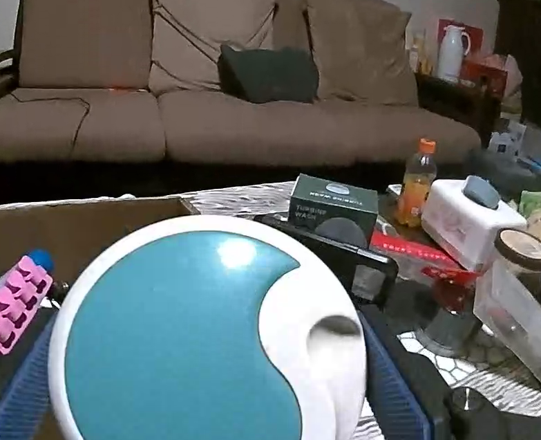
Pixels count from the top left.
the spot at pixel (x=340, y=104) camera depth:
1.689 meters.
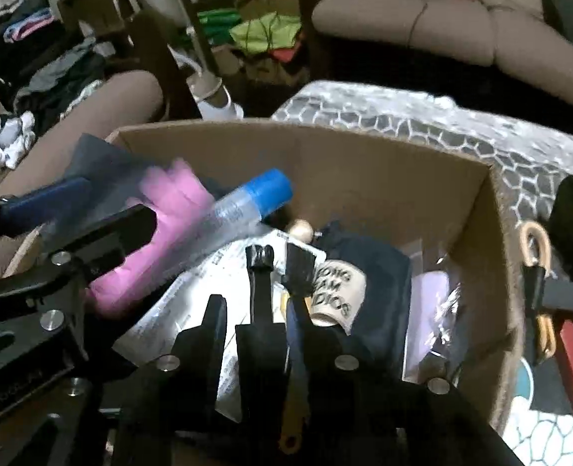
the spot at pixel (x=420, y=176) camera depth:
0.167 meters.
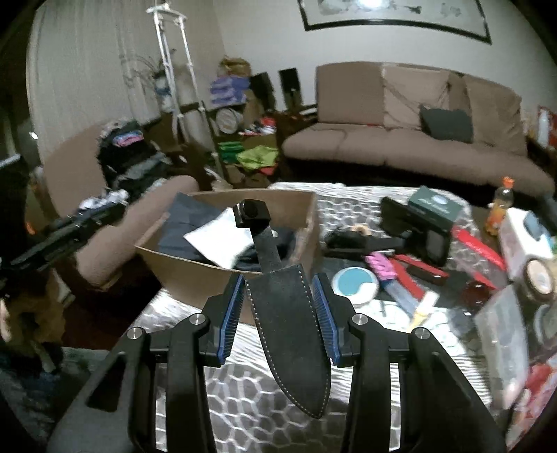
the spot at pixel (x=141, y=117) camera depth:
1.204 meters.
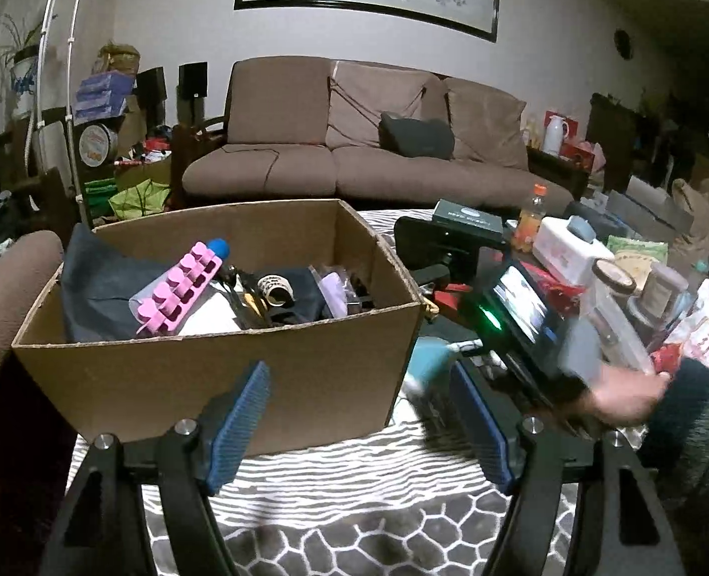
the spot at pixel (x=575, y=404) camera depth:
0.174 meters.
